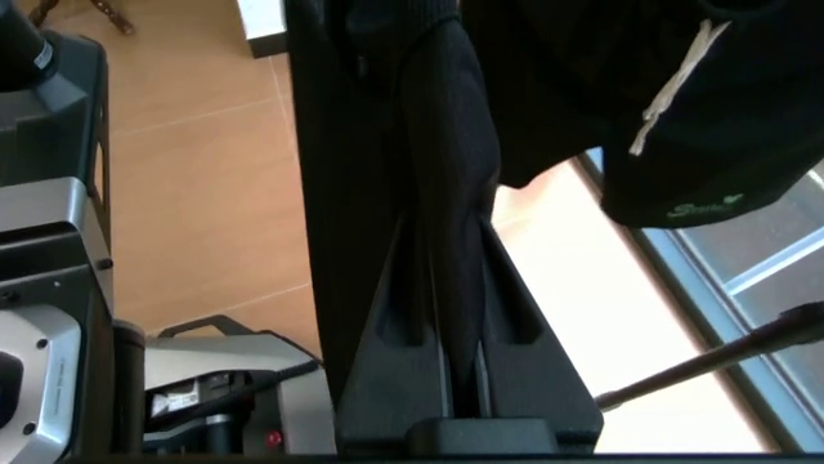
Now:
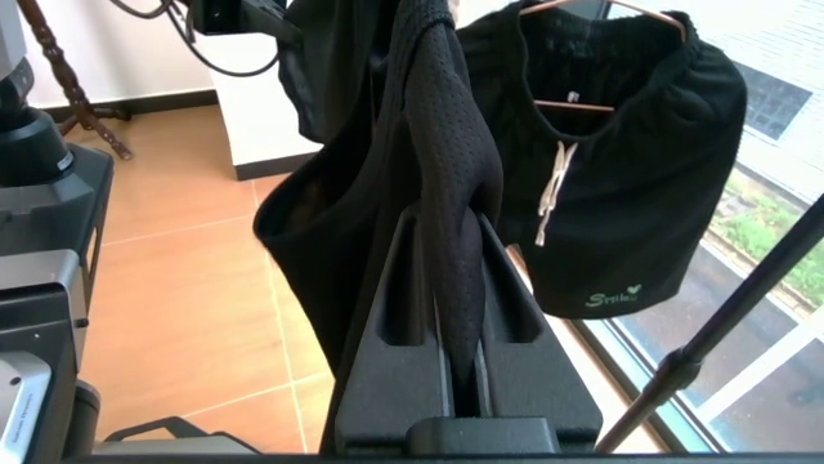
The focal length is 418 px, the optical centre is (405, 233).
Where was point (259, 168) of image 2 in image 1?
[275, 41]
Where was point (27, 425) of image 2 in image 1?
[68, 392]
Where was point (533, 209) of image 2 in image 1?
[637, 111]
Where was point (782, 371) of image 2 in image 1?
out of view
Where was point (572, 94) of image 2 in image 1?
out of view
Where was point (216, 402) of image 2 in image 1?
[258, 297]
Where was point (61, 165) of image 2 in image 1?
[39, 63]
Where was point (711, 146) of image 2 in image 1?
out of view
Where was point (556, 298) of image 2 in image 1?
[634, 209]
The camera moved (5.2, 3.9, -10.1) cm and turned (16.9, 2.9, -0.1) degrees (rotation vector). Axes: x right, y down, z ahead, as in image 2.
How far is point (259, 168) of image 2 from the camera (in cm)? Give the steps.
Match in image 1: (275, 41)
Lens distortion: small
Without the rotation = (275, 41) rotated by (-16.9, -2.9, 0.1) degrees = (264, 174)
Parallax in y = 174 - 168 = 6 px, too small to triangulate
Depth ≈ 190.4 cm
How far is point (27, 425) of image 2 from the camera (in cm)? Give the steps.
Match in image 1: (68, 392)
Lens distortion: small
Without the rotation = (68, 392) rotated by (-16.9, -2.9, 0.1) degrees = (-38, 569)
Parallax in y = 569 - 425 = 144 px
Pixels from centre = 569 - 233 = 336 px
Depth = (focal length · move down - pixels from centre · move ahead) / parallax = (418 · 3.9 - 336 · (-10.1)) / 144 = (1630.2 - (-3393.6)) / 144 = 5023.8 / 144 = 34.9 cm
